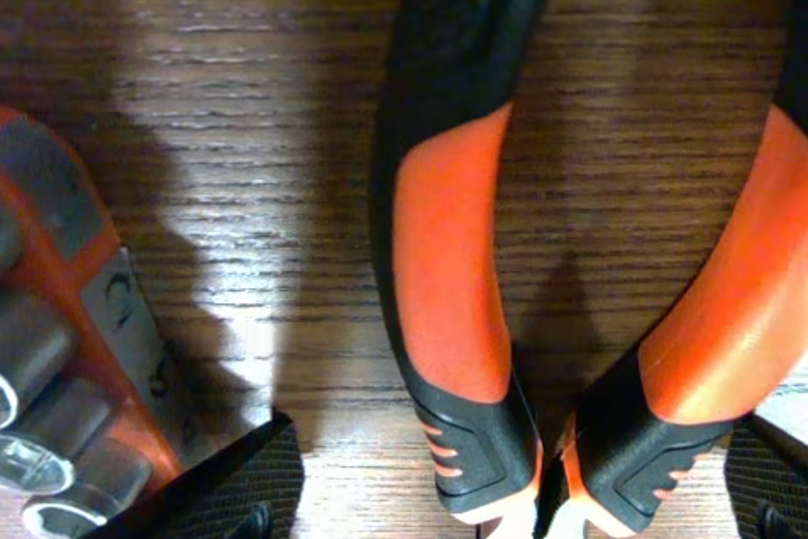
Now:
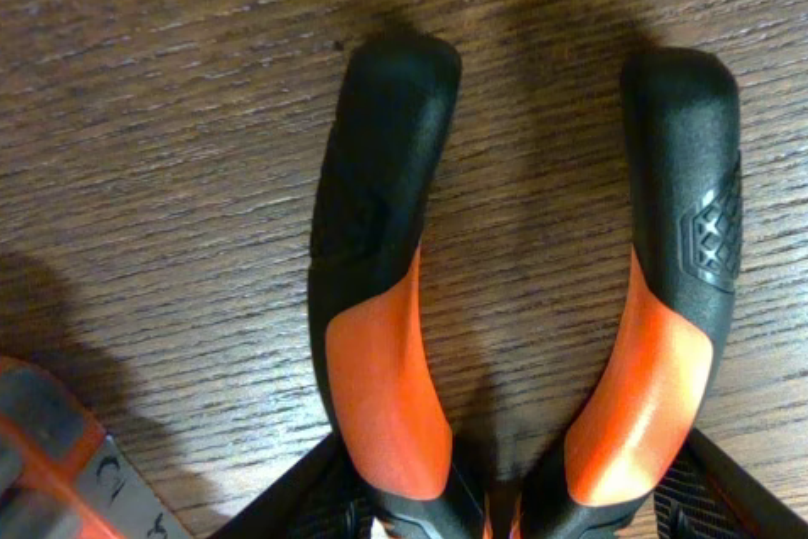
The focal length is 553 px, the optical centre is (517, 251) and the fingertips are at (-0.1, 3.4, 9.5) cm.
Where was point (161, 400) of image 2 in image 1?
[206, 216]
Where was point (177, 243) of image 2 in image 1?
out of view
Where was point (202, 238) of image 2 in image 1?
[335, 2]
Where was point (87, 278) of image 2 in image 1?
[159, 21]
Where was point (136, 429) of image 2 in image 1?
[161, 248]
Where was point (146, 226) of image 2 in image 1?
out of view
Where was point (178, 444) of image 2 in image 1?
[209, 278]
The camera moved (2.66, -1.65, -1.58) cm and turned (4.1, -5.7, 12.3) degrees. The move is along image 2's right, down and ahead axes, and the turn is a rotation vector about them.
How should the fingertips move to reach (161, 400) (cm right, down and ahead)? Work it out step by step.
Match in image 1: (206, 216)
Lens distortion: small
Corrected for the turn = (206, 216) rotated by (-4.1, 5.7, -12.3) degrees = (278, 314)
Shift in x = 278 - 161 = 117 px
Pixels from centre = 278 - 517 = -239 px
Depth = (focal length * move right - pixels from centre * move ahead) / shift = (553 * 2.66 - (-239) * (-1.58)) / 117 = (1470.98 - 377.62) / 117 = 1093.36 / 117 = 9.3 cm
Right of the camera = (x - centre x) * depth / focal length = (161 - 517) * 9.3 / 553 = -6.0 cm
Down from the camera = (y - centre y) * depth / focal length = (400 - 251) * 9.3 / 553 = 2.5 cm
From the fingertips = (right, down, depth) - fingertips = (-6.0, 2.5, 9.3) - (-0.1, 3.4, 9.5) = (-5.9, -0.9, -0.2) cm
Between the fingers? no
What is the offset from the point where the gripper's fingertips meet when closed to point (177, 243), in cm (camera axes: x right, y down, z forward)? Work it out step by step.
Match in image 1: out of view, so can't triangulate
Depth by eye ~ 7.8 cm
Right of the camera = (x - centre x) * depth / focal length = (177 - 517) * 7.8 / 553 = -4.8 cm
Down from the camera = (y - centre y) * depth / focal length = (243 - 251) * 7.8 / 553 = -0.1 cm
From the fingertips = (right, down, depth) - fingertips = (-4.8, -0.1, 7.8) - (-0.1, 3.4, 9.5) = (-4.7, -3.5, -1.7) cm
Between the fingers? no
